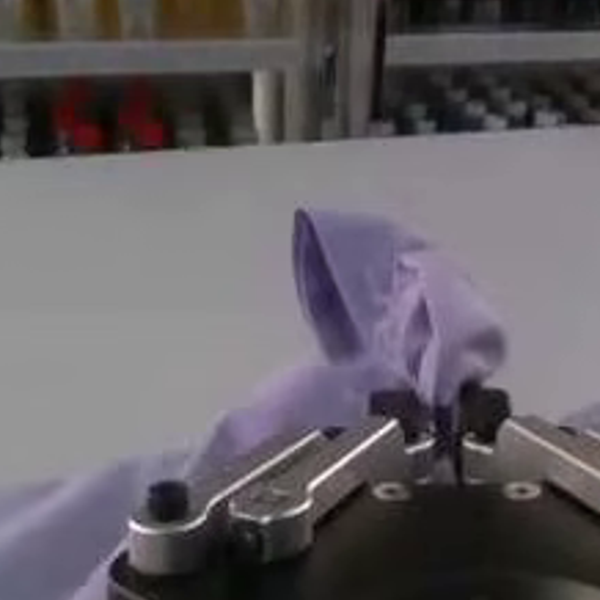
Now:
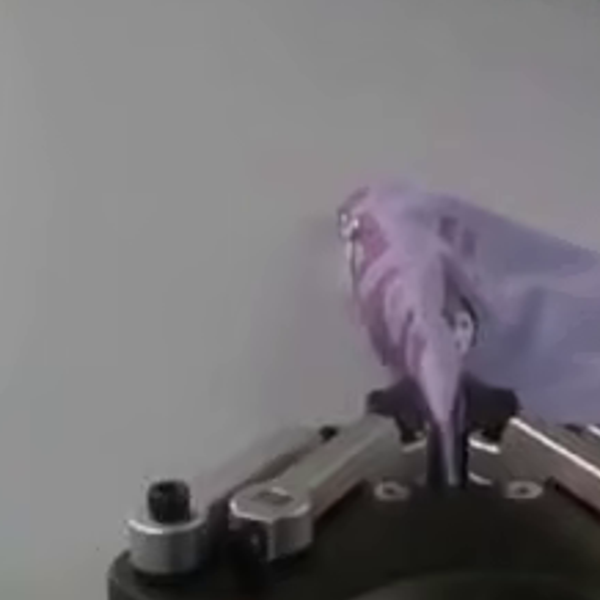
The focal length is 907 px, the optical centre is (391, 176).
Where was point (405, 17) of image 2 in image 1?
[6, 262]
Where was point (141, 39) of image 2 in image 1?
out of view
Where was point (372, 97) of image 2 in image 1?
out of view
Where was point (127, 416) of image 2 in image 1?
out of view
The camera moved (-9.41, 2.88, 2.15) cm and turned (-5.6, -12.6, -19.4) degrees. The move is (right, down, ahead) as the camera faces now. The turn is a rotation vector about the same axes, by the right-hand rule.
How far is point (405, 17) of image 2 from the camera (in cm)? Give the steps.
Same point in image 1: (6, 262)
Lens distortion: small
With the camera's turn undone = (6, 262) rotated by (5.6, 12.6, 19.4) degrees = (229, 80)
Shift in x = 229 - 405 = -176 px
Pixels from centre = 229 - 391 = -162 px
Depth = (focal length * move right - pixels from centre * move ahead) / shift = (907 * (-9.41) - (-162) * 2.15) / (-176) = (-8534.87 - (-348.3)) / (-176) = -8186.57 / (-176) = 46.5 cm
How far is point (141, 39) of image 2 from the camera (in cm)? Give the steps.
Same point in image 1: out of view, so can't triangulate
Depth ≈ 35.7 cm
